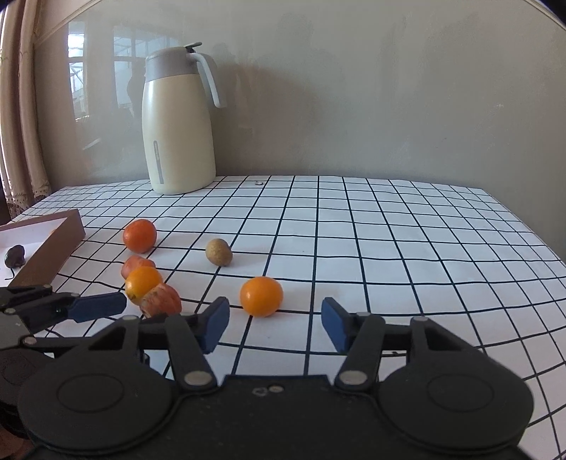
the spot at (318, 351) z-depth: 6.9 in
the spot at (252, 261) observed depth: 10.8 in
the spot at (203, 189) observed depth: 18.8 in
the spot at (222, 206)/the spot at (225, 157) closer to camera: The spot at (222, 206)
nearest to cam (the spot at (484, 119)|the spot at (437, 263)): The spot at (437, 263)
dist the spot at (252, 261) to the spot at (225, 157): 13.7 in
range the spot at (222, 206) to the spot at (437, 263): 12.2 in
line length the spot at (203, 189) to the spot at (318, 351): 15.3 in
